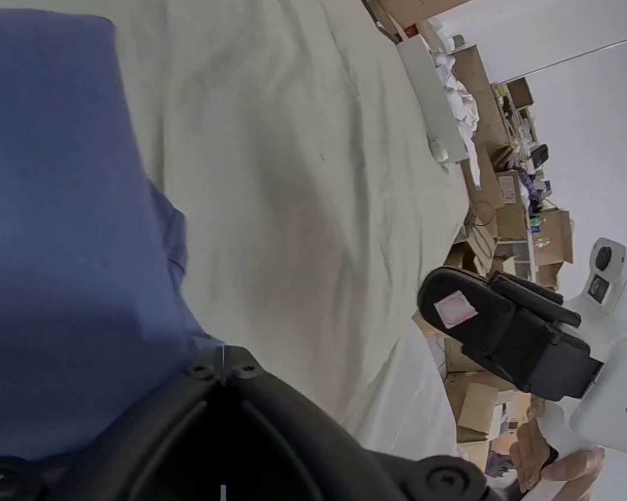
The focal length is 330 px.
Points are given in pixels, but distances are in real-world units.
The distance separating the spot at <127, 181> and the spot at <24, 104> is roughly 0.045 m.
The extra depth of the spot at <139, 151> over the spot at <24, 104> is 0.037 m.
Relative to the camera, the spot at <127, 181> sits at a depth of 0.096 m.
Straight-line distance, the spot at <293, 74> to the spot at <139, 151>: 0.151 m.
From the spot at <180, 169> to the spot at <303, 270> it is 0.091 m.
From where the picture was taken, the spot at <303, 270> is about 0.185 m away.
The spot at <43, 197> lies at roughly 0.070 m from the camera.
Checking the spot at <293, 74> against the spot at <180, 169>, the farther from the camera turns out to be the spot at <293, 74>.
